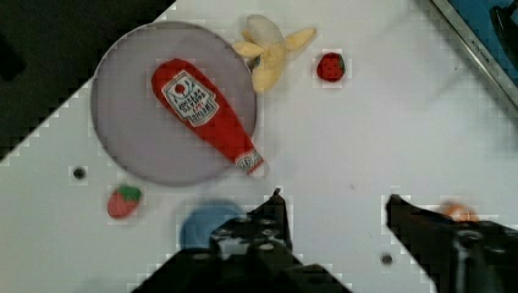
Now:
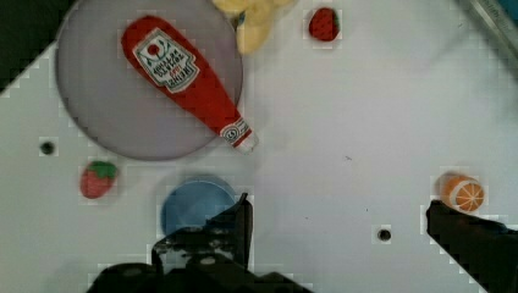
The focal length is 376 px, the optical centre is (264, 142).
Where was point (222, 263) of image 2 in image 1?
on the gripper
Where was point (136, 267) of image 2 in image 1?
on the gripper
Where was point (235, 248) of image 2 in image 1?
on the gripper
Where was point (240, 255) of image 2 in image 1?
on the gripper
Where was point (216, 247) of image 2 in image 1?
on the gripper
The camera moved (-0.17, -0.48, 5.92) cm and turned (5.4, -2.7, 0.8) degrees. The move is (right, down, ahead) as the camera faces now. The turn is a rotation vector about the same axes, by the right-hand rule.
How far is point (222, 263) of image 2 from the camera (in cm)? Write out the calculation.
Match in image 1: it moves with the camera, so can't triangulate
Estimated depth ≈ 10.1 cm
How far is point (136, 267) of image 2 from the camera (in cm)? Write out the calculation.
Match in image 1: it moves with the camera, so can't triangulate
Estimated depth ≈ 9.6 cm
